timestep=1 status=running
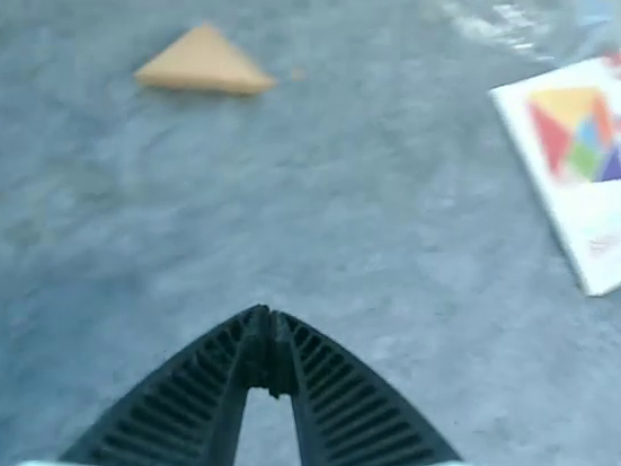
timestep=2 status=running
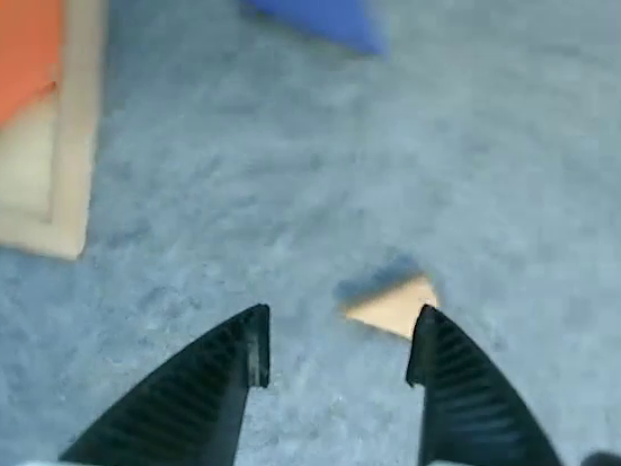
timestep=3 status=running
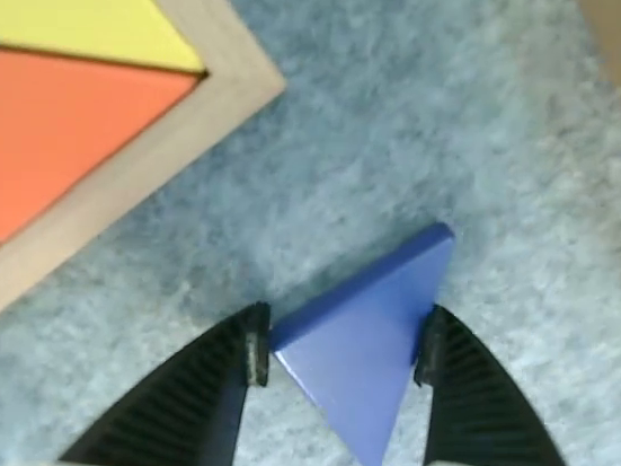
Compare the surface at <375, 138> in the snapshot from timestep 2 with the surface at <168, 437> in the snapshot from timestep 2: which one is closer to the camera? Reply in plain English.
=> That's the surface at <168, 437> in the snapshot from timestep 2.
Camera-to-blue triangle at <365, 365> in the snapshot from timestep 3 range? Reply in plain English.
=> Approximately 4.5 inches.
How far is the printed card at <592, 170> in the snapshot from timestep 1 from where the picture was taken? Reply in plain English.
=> Around 10.0 inches.
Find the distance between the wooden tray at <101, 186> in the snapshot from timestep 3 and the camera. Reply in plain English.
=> I'd estimate 3.8 inches.
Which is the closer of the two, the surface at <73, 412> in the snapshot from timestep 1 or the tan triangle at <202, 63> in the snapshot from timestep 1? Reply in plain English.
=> The nearer one is the surface at <73, 412> in the snapshot from timestep 1.
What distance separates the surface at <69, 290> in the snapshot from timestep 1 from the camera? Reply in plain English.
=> Approximately 6.4 inches.
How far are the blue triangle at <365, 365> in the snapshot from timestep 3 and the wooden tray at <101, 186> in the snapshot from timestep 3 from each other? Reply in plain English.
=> It comes to 2.7 inches.
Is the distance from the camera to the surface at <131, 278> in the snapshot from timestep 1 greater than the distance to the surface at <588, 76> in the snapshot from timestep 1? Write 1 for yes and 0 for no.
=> 0
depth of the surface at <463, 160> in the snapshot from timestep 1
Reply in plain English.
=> About 9.1 inches.
